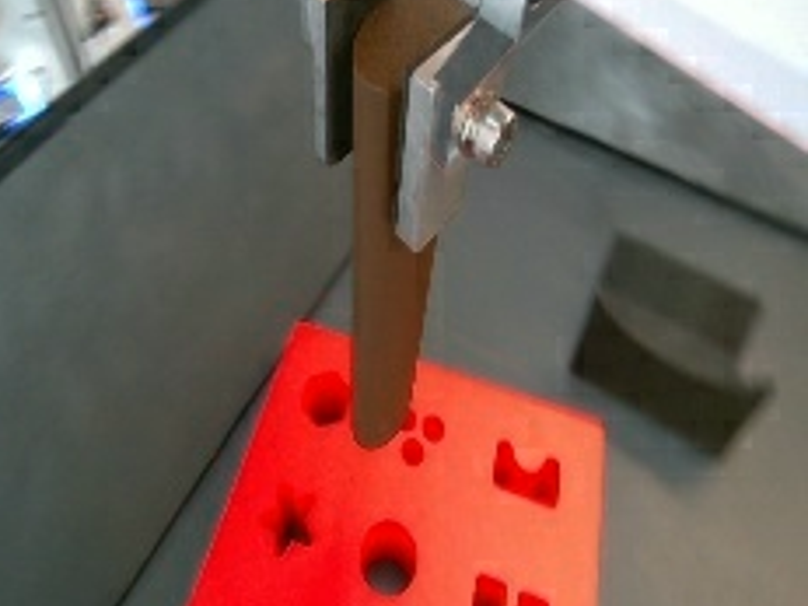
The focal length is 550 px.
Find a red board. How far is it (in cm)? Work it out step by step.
Position in the image: (445, 576)
Edge pixels: (220, 526), (597, 544)
Size in the image = sqrt((597 - 220)^2 + (544 - 526)^2) = 377 px
Real size: about 23.7 cm
Depth = focal length * real size / size in the image = 550 * 23.7 / 377 = 34.6 cm
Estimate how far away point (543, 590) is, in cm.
32.4
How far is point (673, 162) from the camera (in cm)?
55.7
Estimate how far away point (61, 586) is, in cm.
35.3
